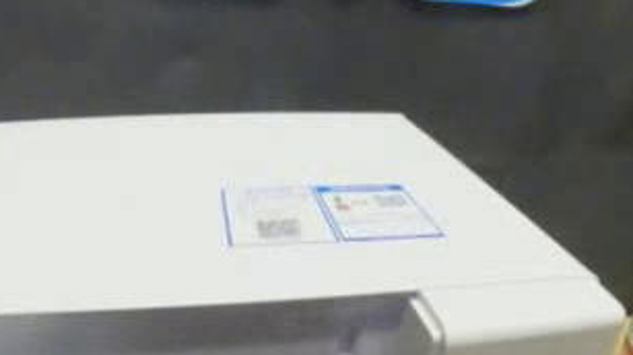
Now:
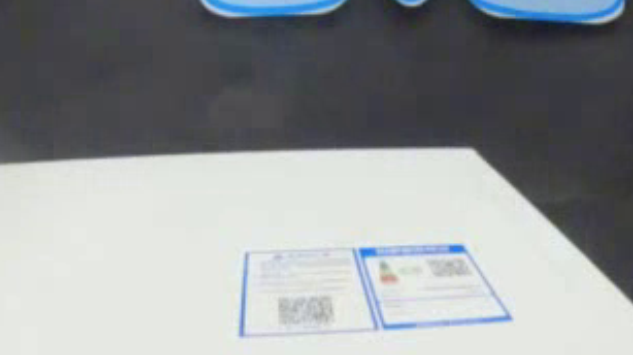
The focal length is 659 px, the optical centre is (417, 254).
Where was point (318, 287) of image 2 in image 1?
[286, 213]
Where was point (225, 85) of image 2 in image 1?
[176, 57]
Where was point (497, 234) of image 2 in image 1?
[430, 177]
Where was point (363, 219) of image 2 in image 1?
[314, 165]
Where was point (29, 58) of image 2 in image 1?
out of view
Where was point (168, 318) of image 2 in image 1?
[172, 237]
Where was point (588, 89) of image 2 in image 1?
[504, 66]
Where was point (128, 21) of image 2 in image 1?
out of view
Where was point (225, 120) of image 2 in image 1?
[175, 89]
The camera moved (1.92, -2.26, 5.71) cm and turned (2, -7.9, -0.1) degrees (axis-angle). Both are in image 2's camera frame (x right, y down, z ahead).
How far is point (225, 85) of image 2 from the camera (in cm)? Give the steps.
Match in image 1: (176, 57)
Lens distortion: too large to triangulate
Depth ≈ 49.2 cm
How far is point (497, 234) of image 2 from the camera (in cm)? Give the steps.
Match in image 1: (430, 177)
Lens distortion: too large to triangulate
Depth ≈ 28.7 cm
